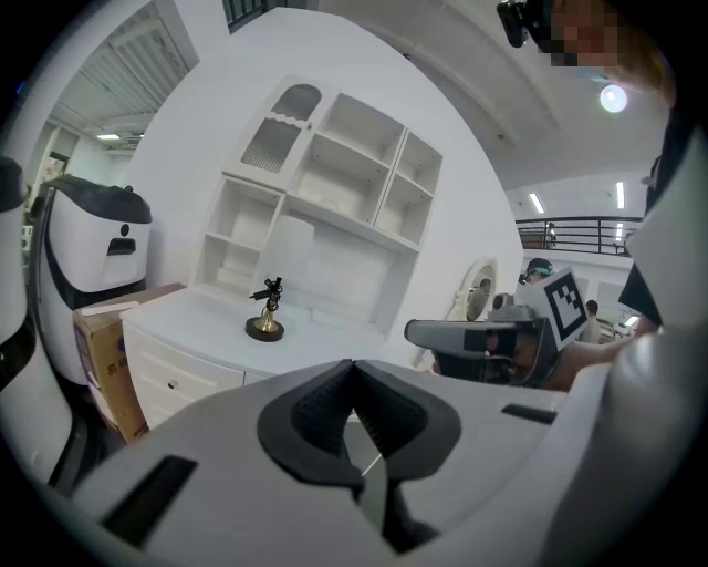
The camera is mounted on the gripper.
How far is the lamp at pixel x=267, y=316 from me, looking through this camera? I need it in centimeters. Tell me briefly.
Approximately 49.5 centimeters.
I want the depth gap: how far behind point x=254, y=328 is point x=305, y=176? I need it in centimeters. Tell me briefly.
35.3 centimeters behind.
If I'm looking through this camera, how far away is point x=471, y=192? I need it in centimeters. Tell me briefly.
121.5 centimeters from the camera.
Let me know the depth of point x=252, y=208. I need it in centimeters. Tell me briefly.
77.7 centimeters or so.
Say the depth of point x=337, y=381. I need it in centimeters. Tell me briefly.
Looks like 8.9 centimeters.
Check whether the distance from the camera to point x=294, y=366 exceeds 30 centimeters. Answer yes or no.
Yes
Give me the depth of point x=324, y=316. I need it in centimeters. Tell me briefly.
Approximately 89.6 centimeters.
